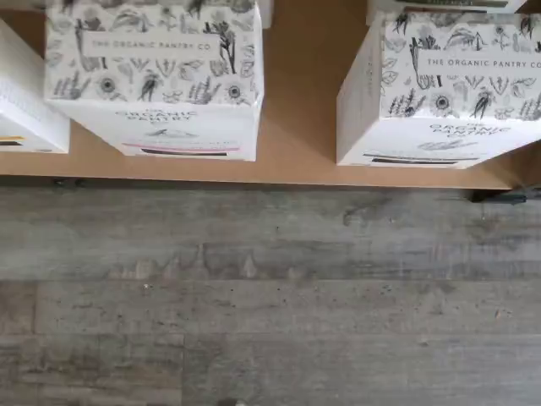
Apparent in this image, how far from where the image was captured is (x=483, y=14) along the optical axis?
0.30m

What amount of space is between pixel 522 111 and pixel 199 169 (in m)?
0.28

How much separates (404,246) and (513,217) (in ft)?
0.40

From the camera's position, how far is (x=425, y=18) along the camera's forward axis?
0.965 ft

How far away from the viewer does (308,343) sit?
1.724 ft

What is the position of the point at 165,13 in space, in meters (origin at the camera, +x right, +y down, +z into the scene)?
(-0.063, -0.111, 0.289)

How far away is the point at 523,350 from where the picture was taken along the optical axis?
1.763ft

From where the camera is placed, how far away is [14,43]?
0.35m

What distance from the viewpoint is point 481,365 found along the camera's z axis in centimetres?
53.3

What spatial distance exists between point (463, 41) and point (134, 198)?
36.1 centimetres

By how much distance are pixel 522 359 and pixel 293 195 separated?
294 mm

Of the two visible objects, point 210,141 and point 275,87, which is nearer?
point 210,141

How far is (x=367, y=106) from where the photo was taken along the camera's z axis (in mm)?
325

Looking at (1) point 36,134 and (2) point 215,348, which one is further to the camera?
(2) point 215,348

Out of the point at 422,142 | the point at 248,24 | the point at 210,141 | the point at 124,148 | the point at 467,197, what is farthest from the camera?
the point at 467,197

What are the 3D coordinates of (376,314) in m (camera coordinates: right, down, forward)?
(0.103, 0.106, 0.533)

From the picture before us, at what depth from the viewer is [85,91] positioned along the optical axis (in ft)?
0.94

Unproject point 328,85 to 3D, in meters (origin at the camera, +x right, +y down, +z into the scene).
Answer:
(0.047, -0.119, 0.479)

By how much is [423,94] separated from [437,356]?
0.33 metres

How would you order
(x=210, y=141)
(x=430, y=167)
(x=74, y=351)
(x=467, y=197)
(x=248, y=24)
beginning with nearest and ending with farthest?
(x=248, y=24)
(x=210, y=141)
(x=430, y=167)
(x=74, y=351)
(x=467, y=197)

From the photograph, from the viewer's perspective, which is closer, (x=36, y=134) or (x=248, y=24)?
(x=248, y=24)

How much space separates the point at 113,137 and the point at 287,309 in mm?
252

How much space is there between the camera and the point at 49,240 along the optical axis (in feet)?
1.72
